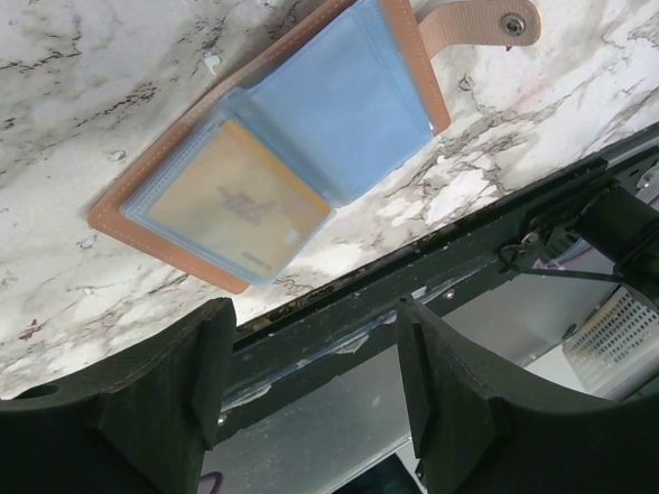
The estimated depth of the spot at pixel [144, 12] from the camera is 14.7cm.
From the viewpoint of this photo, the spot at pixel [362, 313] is 37.7cm away.
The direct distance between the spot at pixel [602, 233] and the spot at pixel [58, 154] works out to 46.0cm.
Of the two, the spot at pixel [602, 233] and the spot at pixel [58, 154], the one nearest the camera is the spot at pixel [58, 154].
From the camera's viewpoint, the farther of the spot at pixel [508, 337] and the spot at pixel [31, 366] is the spot at pixel [508, 337].
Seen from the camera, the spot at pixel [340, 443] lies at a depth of 59.7cm.
